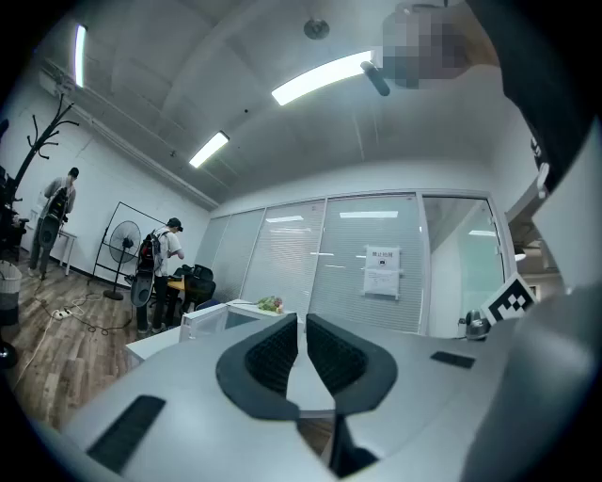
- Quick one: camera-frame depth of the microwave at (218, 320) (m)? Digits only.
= 0.633
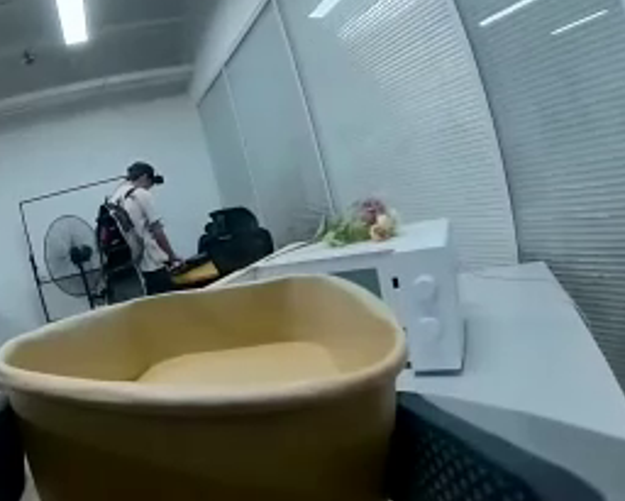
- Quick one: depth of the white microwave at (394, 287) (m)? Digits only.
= 0.794
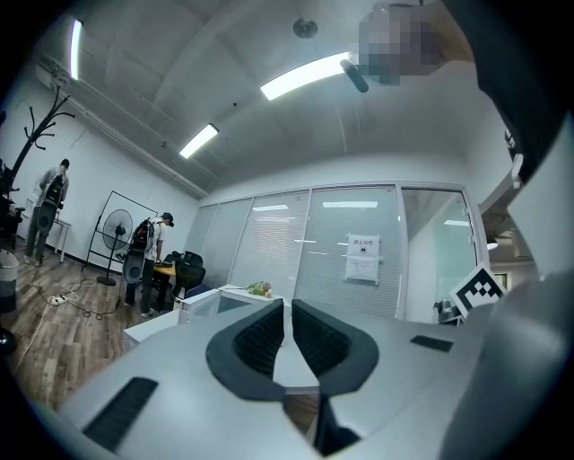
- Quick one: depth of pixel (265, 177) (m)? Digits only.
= 2.549
